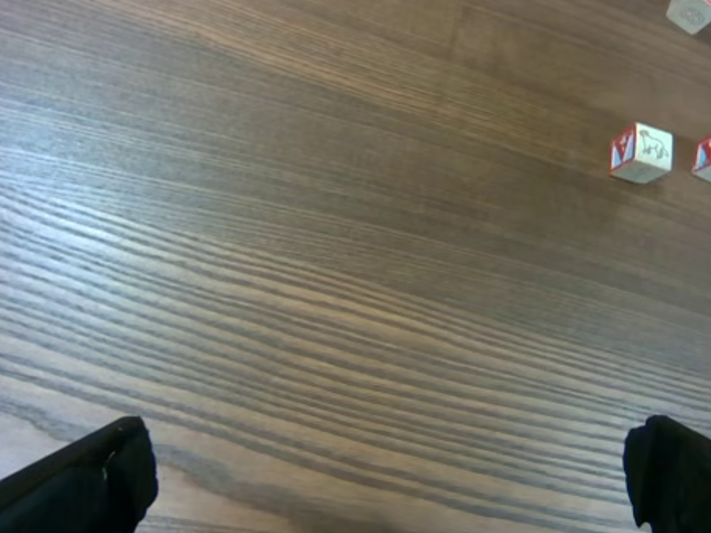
The distance between the camera and pixel (341, 257) comes out to thirty-one centimetres.
The segment joining pixel (386, 80) and pixel (293, 292) has a length of sixteen centimetres.
Out of pixel (35, 375) and pixel (159, 45), the one further from the camera is pixel (159, 45).
The range from the camera to pixel (330, 31) is thirty-four centimetres.
